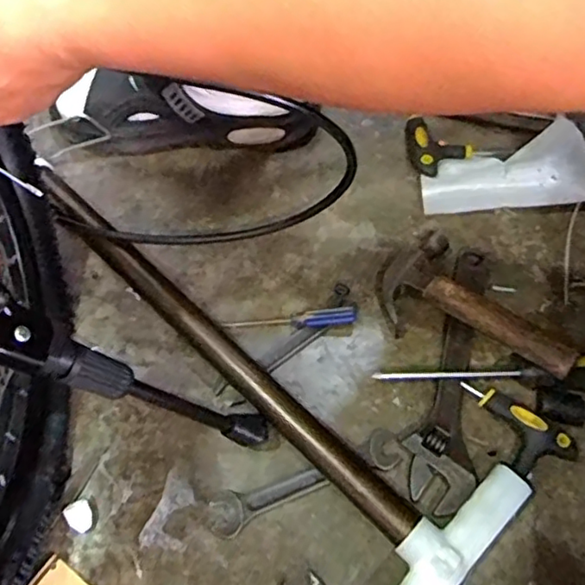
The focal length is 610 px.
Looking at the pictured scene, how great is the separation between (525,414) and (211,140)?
15.88 inches

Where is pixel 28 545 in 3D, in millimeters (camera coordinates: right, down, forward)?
(-189, 181, 437)

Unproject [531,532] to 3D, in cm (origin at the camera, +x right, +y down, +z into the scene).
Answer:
(18.5, 18.5, 47.2)

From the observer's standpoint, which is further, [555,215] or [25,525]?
[555,215]

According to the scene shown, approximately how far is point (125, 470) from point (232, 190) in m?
0.290

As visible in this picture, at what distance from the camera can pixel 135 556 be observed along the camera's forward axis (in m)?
0.471

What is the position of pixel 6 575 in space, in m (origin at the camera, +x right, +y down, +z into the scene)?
(-0.193, 0.191, 0.413)

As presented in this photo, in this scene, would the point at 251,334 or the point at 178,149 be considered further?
the point at 178,149

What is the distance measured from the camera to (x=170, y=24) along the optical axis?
24.8 cm

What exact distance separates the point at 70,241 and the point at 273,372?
240 millimetres

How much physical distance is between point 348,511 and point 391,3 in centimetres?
38.5

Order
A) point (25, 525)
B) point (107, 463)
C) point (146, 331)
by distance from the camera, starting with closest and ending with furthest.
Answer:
point (25, 525)
point (107, 463)
point (146, 331)

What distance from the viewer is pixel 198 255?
23.25 inches

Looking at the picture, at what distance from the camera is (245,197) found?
0.620 metres

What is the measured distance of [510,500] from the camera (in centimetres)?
45.3

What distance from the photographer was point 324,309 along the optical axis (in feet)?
1.799

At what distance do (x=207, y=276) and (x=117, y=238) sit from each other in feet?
0.292

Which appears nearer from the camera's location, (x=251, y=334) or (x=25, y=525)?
(x=25, y=525)

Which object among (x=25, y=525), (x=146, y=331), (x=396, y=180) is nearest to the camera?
(x=25, y=525)

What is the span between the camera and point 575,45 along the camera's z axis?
0.182 metres

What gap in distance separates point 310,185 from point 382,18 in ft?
1.375

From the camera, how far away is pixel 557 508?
480 mm

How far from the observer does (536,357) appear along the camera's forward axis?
1.614 ft
